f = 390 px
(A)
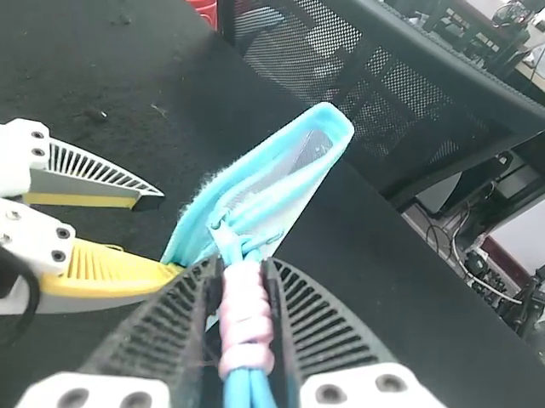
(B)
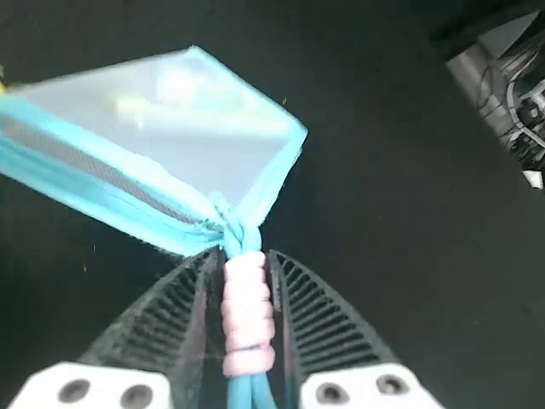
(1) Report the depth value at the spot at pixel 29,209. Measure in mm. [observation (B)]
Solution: 276 mm
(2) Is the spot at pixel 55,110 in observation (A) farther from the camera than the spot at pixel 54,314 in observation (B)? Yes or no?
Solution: yes
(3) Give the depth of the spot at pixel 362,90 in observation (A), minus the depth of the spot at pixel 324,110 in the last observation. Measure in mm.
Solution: 157 mm
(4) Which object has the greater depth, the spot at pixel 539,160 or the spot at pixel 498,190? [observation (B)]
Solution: the spot at pixel 539,160
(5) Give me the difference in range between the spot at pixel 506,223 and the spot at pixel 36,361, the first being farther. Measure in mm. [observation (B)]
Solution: 135 mm
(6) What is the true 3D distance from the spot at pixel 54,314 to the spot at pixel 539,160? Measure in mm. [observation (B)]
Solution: 1111 mm
